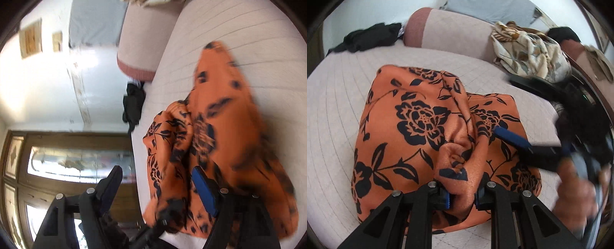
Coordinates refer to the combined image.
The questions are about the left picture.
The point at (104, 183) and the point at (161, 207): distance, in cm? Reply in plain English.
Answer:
The actual distance between the point at (104, 183) and the point at (161, 207) is close to 12.5 centimeters.
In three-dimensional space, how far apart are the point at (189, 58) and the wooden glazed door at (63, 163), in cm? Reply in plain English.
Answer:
The actual distance between the point at (189, 58) and the wooden glazed door at (63, 163) is close to 144.0 centimeters.
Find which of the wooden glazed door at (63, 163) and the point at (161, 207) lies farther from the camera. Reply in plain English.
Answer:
Of the two, the wooden glazed door at (63, 163) and the point at (161, 207), the farther is the wooden glazed door at (63, 163).
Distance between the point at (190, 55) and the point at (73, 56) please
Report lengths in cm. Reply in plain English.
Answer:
distance from the point at (190, 55) to the point at (73, 56) is roughly 86.9 centimeters
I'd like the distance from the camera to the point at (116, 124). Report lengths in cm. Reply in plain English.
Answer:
The camera's distance to the point at (116, 124) comes out to 139.4 centimeters.
